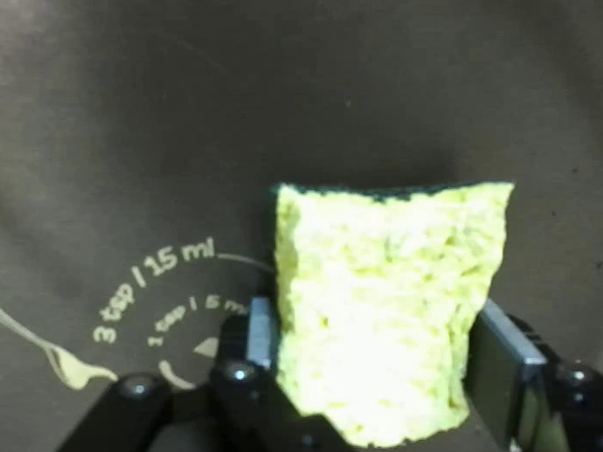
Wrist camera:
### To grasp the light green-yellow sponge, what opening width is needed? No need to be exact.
Approx. 46mm.

